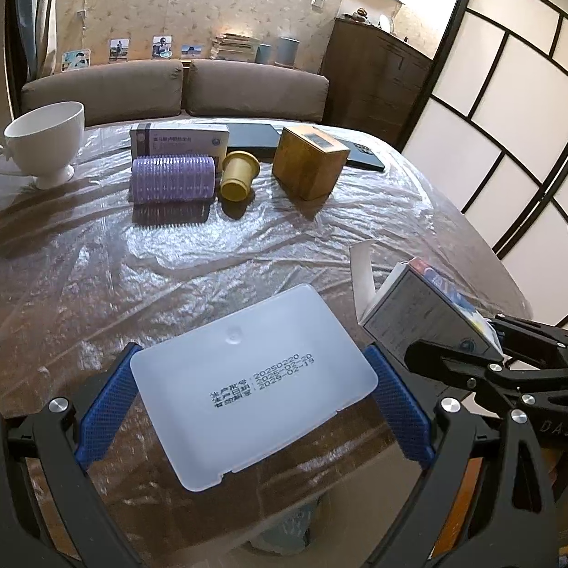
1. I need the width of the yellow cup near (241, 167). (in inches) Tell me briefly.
The width of the yellow cup near (241, 167) is 1.1 in.
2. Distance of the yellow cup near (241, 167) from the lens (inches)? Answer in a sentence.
The z-distance from the camera to the yellow cup near (241, 167) is 9.4 in.
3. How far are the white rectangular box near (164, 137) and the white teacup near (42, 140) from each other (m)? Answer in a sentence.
The Euclidean distance from the white rectangular box near (164, 137) to the white teacup near (42, 140) measures 0.114 m.
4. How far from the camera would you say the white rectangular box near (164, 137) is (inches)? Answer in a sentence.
Along the camera's viewing axis, the white rectangular box near (164, 137) is 9.0 in out.
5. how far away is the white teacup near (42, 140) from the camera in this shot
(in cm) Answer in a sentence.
The camera sees the white teacup near (42, 140) at a depth of 16.2 cm.
